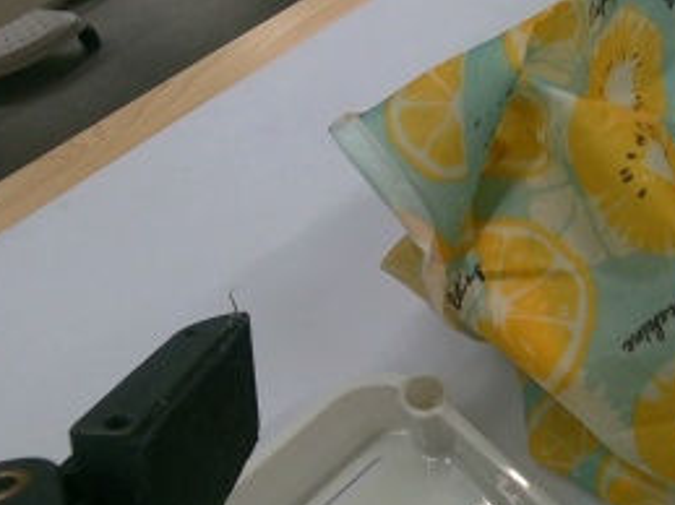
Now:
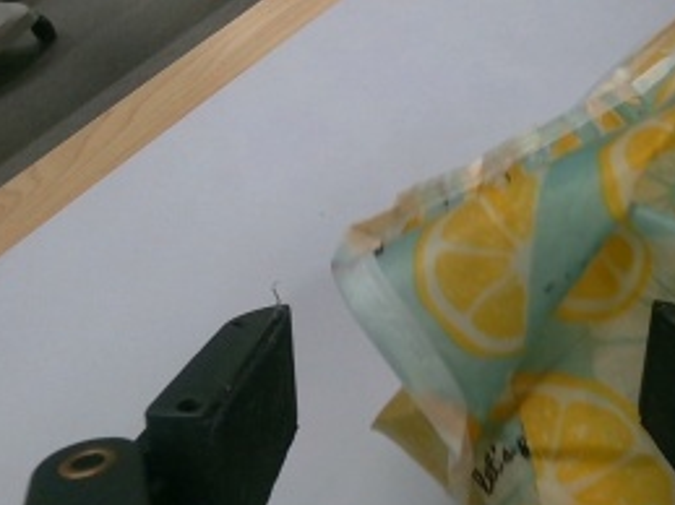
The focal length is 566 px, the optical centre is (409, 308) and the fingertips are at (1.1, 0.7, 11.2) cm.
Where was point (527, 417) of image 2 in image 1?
[482, 250]
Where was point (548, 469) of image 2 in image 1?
[496, 286]
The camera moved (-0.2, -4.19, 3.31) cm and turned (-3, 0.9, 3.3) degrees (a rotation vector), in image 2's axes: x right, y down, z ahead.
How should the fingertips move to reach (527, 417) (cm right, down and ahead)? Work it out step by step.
In image 1: (482, 250)
Lens distortion: small
Corrected for the turn = (482, 250) rotated by (3, -0.9, -3.3) degrees = (469, 216)
Parallax in y = 216 - 417 = -201 px
Pixels from centre = 216 - 308 = -92 px
Depth = (focal length × move down - pixels from centre × move ahead) / parallax = (566 × (-4.19) - (-92) × 3.31) / (-201) = (-2371.54 - (-304.52)) / (-201) = -2067.02 / (-201) = 10.3 cm
Right of the camera = (x - centre x) × depth / focal length = (527 - 409) × 10.3 / 566 = 2.1 cm
Down from the camera = (y - centre y) × depth / focal length = (417 - 308) × 10.3 / 566 = 2.0 cm
From the fingertips = (right, down, depth) - fingertips = (2.1, 2.0, 10.3) - (1.1, 0.7, 11.2) = (1.0, 1.3, -0.9) cm
Between the fingers? yes
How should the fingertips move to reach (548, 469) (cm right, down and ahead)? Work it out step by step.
In image 1: (496, 286)
Lens distortion: small
Corrected for the turn = (496, 286) rotated by (3, -0.9, -3.3) degrees = (485, 252)
Parallax in y = 252 - 469 = -217 px
Pixels from centre = 252 - 308 = -56 px
Depth = (focal length × move down - pixels from centre × move ahead) / parallax = (566 × (-4.19) - (-56) × 3.31) / (-217) = (-2371.54 - (-185.36)) / (-217) = -2186.18 / (-217) = 10.1 cm
Right of the camera = (x - centre x) × depth / focal length = (548 - 409) × 10.1 / 566 = 2.5 cm
Down from the camera = (y - centre y) × depth / focal length = (469 - 308) × 10.1 / 566 = 2.9 cm
From the fingertips = (right, down, depth) - fingertips = (2.5, 2.9, 10.1) - (1.1, 0.7, 11.2) = (1.4, 2.2, -1.1) cm
Between the fingers? maybe
